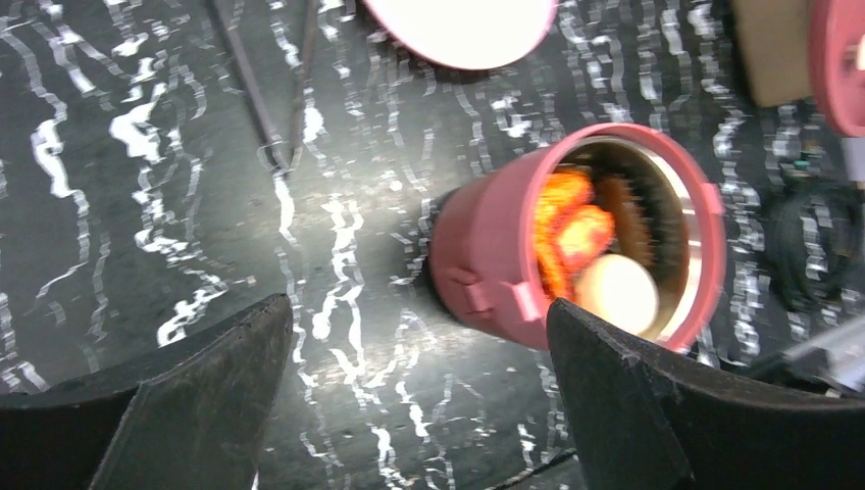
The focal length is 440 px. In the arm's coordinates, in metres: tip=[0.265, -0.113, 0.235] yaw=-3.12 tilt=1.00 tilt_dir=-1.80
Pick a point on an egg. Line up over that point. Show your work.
Egg: at (614, 288)
Where the gripper would land: (319, 290)
Offset right in the picture ≈ 0.166 m
Offset up in the picture ≈ 0.003 m
Picture right, in the arm's axes = (cos(yaw), sin(yaw)) = (cos(-3.12), sin(-3.12)) = (-1.000, -0.022)
Picture up, in the arm's axes = (-sin(yaw), cos(yaw)) = (0.022, -1.000)
Move = offset right × picture right + offset up × picture up = 0.166 × (-1.000, -0.022) + 0.003 × (0.022, -1.000) = (-0.166, -0.007) m
New position = tip + move = (0.265, -0.113) + (-0.166, -0.007) = (0.099, -0.120) m
Length of the move = √((-0.166)² + (-0.007)²) = 0.166 m
Already lined up (within 0.02 m)? 0.166 ≥ 0.02, so no
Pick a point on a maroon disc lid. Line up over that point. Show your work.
Maroon disc lid: at (836, 36)
Where the gripper would land: (319, 290)
Offset right in the picture ≈ 0.250 m
Offset up in the picture ≈ 0.146 m
Picture right, in the arm's axes = (cos(yaw), sin(yaw)) = (cos(-3.12), sin(-3.12)) = (-1.000, -0.022)
Picture up, in the arm's axes = (-sin(yaw), cos(yaw)) = (0.022, -1.000)
Move = offset right × picture right + offset up × picture up = 0.250 × (-1.000, -0.022) + 0.146 × (0.022, -1.000) = (-0.247, -0.151) m
New position = tip + move = (0.265, -0.113) + (-0.247, -0.151) = (0.018, -0.264) m
Length of the move = √((-0.247)² + (-0.151)²) = 0.289 m
Already lined up (within 0.02 m)? 0.289 ≥ 0.02, so no
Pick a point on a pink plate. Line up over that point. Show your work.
Pink plate: at (469, 35)
Where the gripper would land: (319, 290)
Offset right in the picture ≈ 0.125 m
Offset up in the picture ≈ 0.229 m
Picture right, in the arm's axes = (cos(yaw), sin(yaw)) = (cos(-3.12), sin(-3.12)) = (-1.000, -0.022)
Picture up, in the arm's axes = (-sin(yaw), cos(yaw)) = (0.022, -1.000)
Move = offset right × picture right + offset up × picture up = 0.125 × (-1.000, -0.022) + 0.229 × (0.022, -1.000) = (-0.120, -0.232) m
New position = tip + move = (0.265, -0.113) + (-0.120, -0.232) = (0.145, -0.345) m
Length of the move = √((-0.120)² + (-0.232)²) = 0.261 m
Already lined up (within 0.02 m)? 0.261 ≥ 0.02, so no
